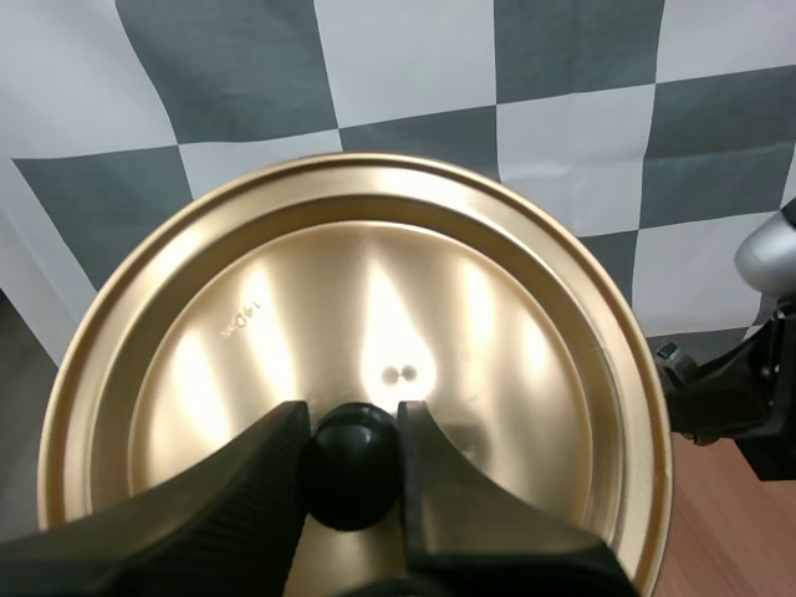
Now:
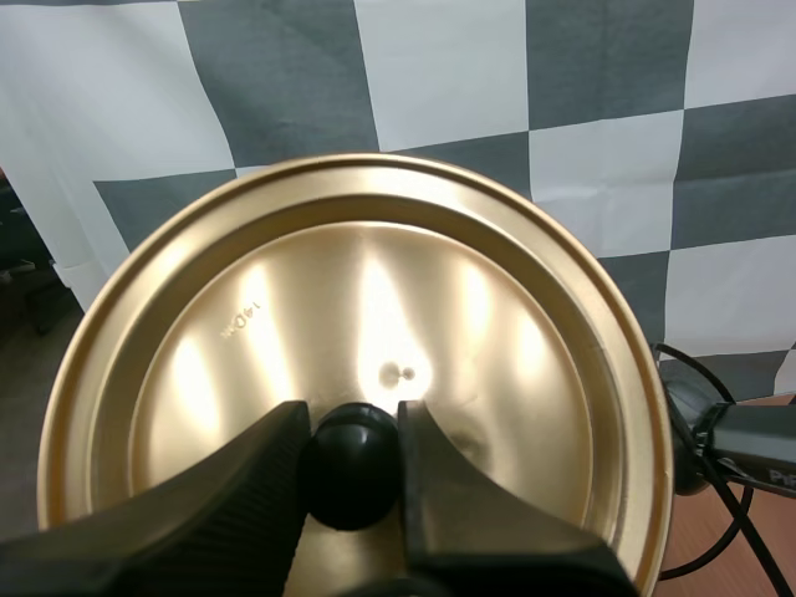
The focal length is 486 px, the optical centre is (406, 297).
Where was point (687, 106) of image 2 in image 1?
[658, 80]
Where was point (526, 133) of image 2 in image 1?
[494, 107]
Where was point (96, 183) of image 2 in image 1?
[16, 161]
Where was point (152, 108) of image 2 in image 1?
[76, 75]
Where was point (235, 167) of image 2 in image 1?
[178, 143]
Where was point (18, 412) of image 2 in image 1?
out of view
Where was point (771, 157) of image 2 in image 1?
[740, 134]
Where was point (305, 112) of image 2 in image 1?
[253, 82]
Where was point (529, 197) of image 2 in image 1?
[496, 175]
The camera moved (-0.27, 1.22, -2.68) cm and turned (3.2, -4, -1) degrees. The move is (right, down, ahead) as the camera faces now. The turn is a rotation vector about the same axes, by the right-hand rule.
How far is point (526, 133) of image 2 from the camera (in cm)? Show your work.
In image 1: (494, 107)
Lens distortion: small
With the camera's turn undone = (494, 107) rotated by (-3.2, 4, 1) degrees = (530, 137)
Disparity in x = 530 − 526 = 4 px, too small to triangulate
Depth by eye ≈ 50.3 cm
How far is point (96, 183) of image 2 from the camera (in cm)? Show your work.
In image 1: (16, 161)
Lens distortion: small
With the camera's turn undone = (16, 161) rotated by (-3.2, 4, 1) degrees = (76, 190)
Disparity in x = 76 − 96 = -20 px
Pixels from centre = 76 − 406 = -330 px
Depth = (focal length × move right − pixels from centre × move ahead) ÷ disparity = (486 × (-0.27) − (-330) × (-2.68)) ÷ (-20) = (-131.22 − 884.4) ÷ (-20) = -1015.62 ÷ (-20) = 50.8 cm
